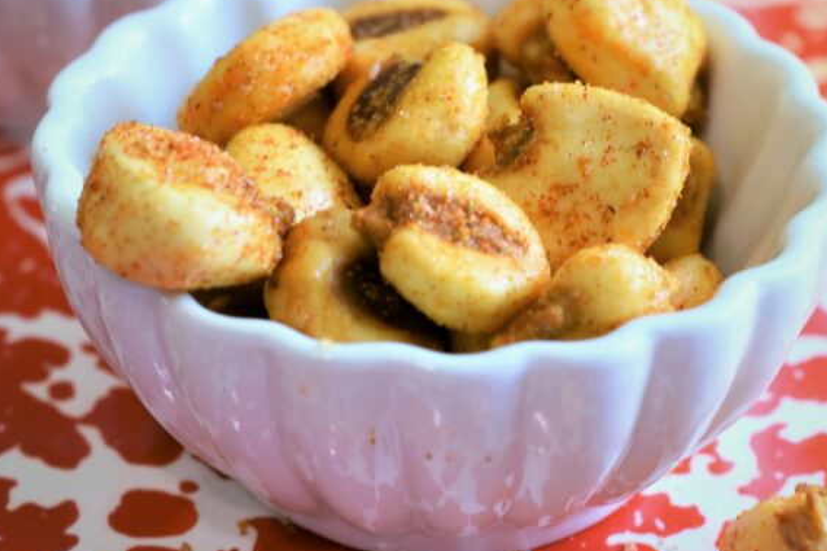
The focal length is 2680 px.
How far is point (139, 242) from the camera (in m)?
0.235
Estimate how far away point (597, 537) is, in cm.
26.0
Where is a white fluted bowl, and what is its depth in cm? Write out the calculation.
Pixel: (420, 403)
Opposite edges: (56, 260), (802, 318)
Size in pixels = √((802 − 56)² + (318 − 260)²) = 748 px
True size ≈ 6.7 cm
Distance = focal length × true size / size in pixels = 2680 × 6.7 / 748 = 24.0 cm
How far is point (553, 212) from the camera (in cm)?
25.3
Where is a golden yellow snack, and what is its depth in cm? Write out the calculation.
Pixel: (591, 166)
Opposite edges: (492, 145), (681, 185)
Size in pixels = √((681 − 492)² + (185 − 145)²) = 193 px
True size ≈ 1.8 cm
Distance = focal length × true size / size in pixels = 2680 × 1.8 / 193 = 25.0 cm
